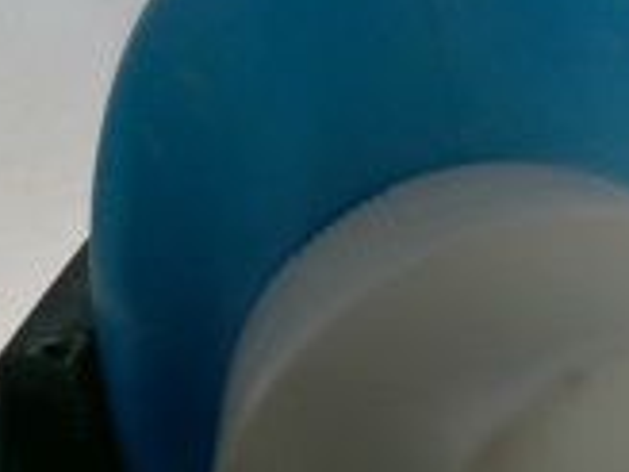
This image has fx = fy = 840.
Of pixel 558,354 and pixel 258,147, the one farther from the camera is pixel 258,147.
Of pixel 32,174 and pixel 70,381, the one farther from the camera is pixel 32,174.
The picture puts pixel 136,140 at a depth of 93mm.
The direct distance between pixel 258,147 and pixel 347,55 works out to 14mm.
Pixel 347,55 appears at a camera distance of 88mm.
